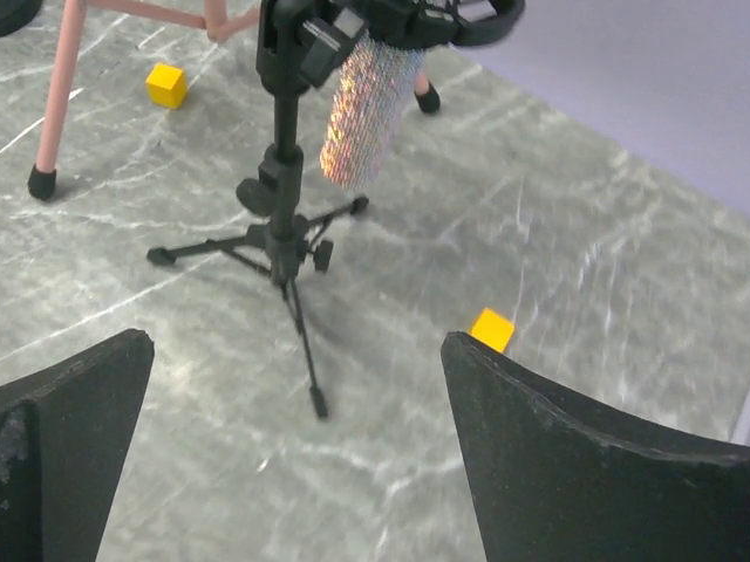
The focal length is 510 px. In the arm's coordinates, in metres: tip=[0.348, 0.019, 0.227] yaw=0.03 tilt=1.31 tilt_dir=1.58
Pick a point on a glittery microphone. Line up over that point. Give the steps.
Glittery microphone: pixel (381, 67)
Going straight down, the gripper lands at: (284, 441)
Gap right in the picture ≈ 0.040 m
Gap up in the picture ≈ 0.147 m
Picture right, in the arm's axes = (cos(yaw), sin(yaw)) = (cos(0.03), sin(0.03)) = (1.000, 0.030)
Picture up, in the arm's axes = (-sin(yaw), cos(yaw)) = (-0.030, 1.000)
Move = gap right × picture right + gap up × picture up = 0.040 × (1.000, 0.030) + 0.147 × (-0.030, 1.000) = (0.036, 0.148) m
New position = tip + move = (0.348, 0.019) + (0.036, 0.148) = (0.384, 0.167) m
Distance to move = √(0.036² + 0.148²) = 0.152 m
Lined up before moving (within 0.02 m)? 0.152 ≥ 0.02, so no
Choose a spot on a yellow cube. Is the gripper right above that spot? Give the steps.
Yellow cube: pixel (166, 79)
Going straight down, the gripper lands at: (284, 441)
Gap right in the picture ≈ -0.111 m
Gap up in the picture ≈ 0.298 m
Picture right, in the arm's axes = (cos(yaw), sin(yaw)) = (cos(0.03), sin(0.03)) = (1.000, 0.030)
Picture up, in the arm's axes = (-sin(yaw), cos(yaw)) = (-0.030, 1.000)
Move = gap right × picture right + gap up × picture up = -0.111 × (1.000, 0.030) + 0.298 × (-0.030, 1.000) = (-0.120, 0.295) m
New position = tip + move = (0.348, 0.019) + (-0.120, 0.295) = (0.228, 0.314) m
Distance to move = √((-0.120)² + 0.295²) = 0.318 m
Lined up (within 0.02 m)? 0.318 ≥ 0.02, so no
